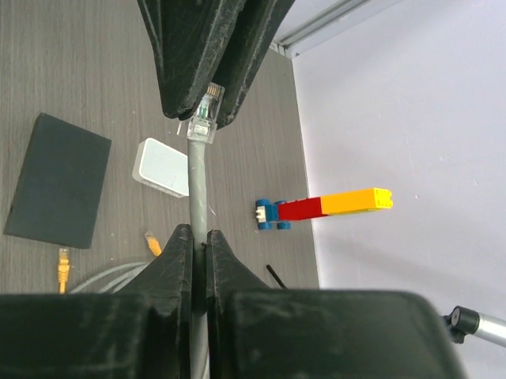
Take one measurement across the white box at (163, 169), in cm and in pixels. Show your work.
Actual size ≈ 7.3 cm
Opposite edges: (156, 188), (172, 148)
Size in pixels = √((172 - 156)² + (188 - 148)²) = 43 px
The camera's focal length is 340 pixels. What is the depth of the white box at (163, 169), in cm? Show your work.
Depth = focal length · actual size / size in pixels = 340 · 7.3 / 43 = 57.7 cm
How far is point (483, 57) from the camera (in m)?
0.631
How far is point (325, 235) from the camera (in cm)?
84.6
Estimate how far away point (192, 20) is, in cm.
11.6
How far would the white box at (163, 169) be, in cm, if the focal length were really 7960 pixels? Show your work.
Depth = focal length · actual size / size in pixels = 7960 · 7.3 / 43 = 1351.3 cm
